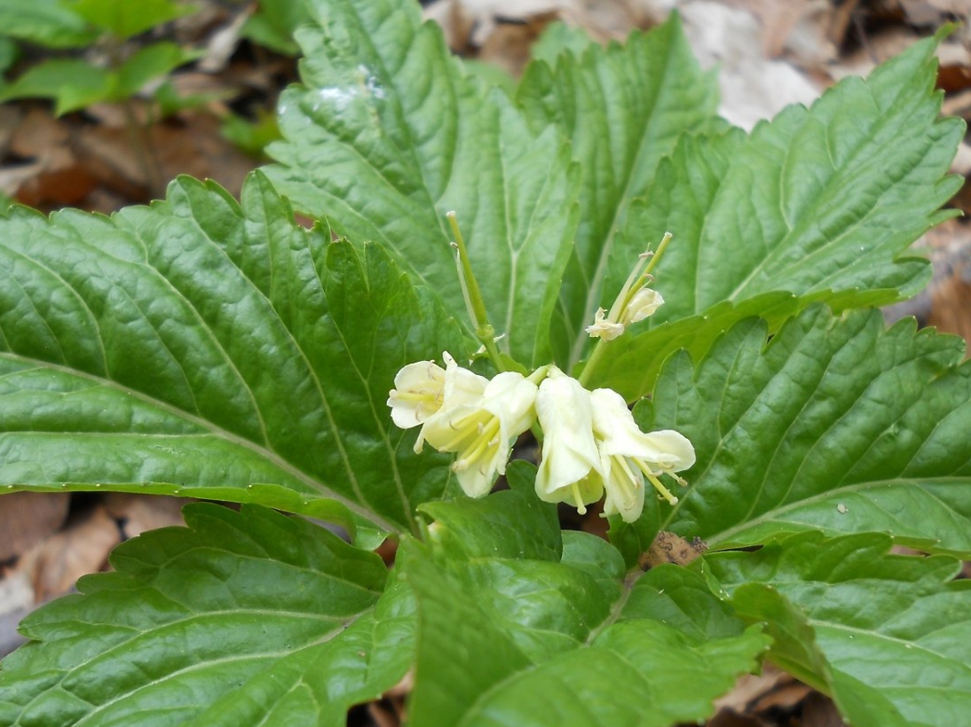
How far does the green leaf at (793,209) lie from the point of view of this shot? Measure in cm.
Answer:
~20.4 centimeters
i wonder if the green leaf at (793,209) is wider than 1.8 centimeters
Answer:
yes
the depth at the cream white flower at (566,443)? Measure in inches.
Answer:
~6.3 inches
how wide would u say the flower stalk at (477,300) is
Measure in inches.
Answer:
~0.1 inches
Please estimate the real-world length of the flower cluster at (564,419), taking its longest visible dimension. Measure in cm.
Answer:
~3.7 centimeters
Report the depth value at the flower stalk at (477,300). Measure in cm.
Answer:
~18.0 centimeters
